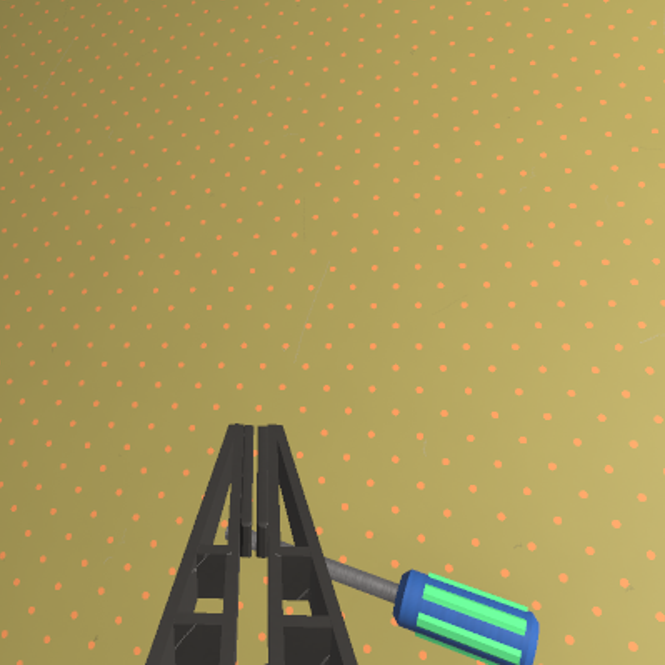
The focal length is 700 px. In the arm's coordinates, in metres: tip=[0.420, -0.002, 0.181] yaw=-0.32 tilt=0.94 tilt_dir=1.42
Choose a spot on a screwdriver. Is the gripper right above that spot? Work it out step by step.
Screwdriver: at (449, 612)
Where the gripper would land if lowered straight down: (367, 571)
Gap right in the image ≈ 0.032 m
Gap up in the image ≈ -0.018 m
Image right, in the arm's axes = (cos(yaw), sin(yaw)) = (cos(-0.32), sin(-0.32)) = (0.949, -0.315)
Image up, in the arm's axes = (-sin(yaw), cos(yaw)) = (0.315, 0.949)
Move = gap right * image right + gap up * image up = 0.032 * (0.949, -0.315) + (-0.018) * (0.315, 0.949) = (0.025, -0.027) m
Goal = tip + move = (0.420, -0.002) + (0.025, -0.027) = (0.445, -0.029) m
Length of the move = sqrt(0.025^2 + (-0.027)^2) = 0.037 m
Lined up (within 0.02 m)? 0.037 >= 0.02, so no
